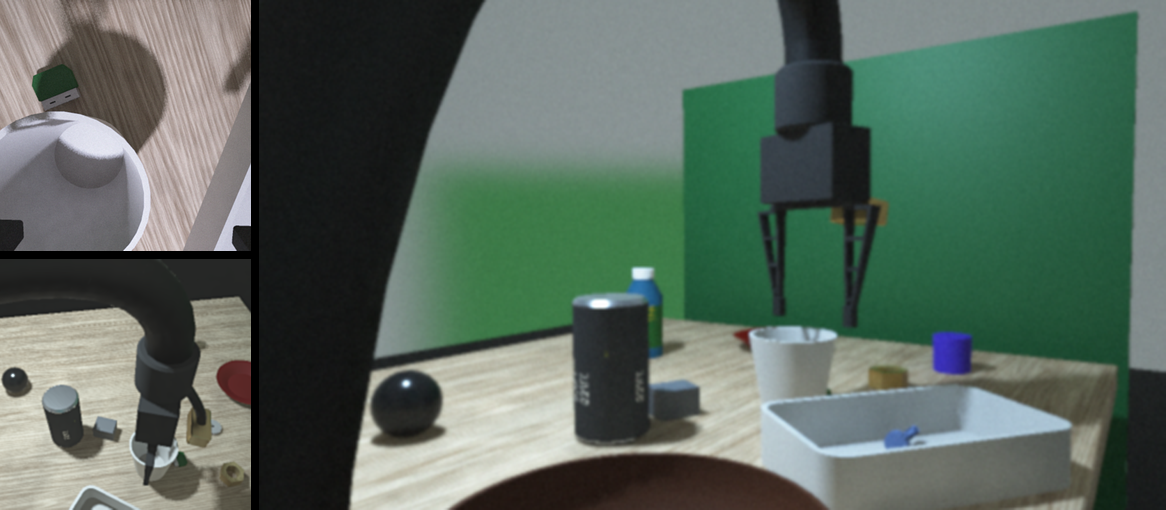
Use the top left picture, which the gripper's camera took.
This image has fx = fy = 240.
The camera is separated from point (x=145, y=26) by 17.2 cm.
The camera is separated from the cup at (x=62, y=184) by 18.3 cm.
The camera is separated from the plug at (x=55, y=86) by 17.3 cm.
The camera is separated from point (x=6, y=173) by 13.3 cm.
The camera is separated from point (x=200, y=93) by 17.9 cm.
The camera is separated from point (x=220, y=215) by 15.9 cm.
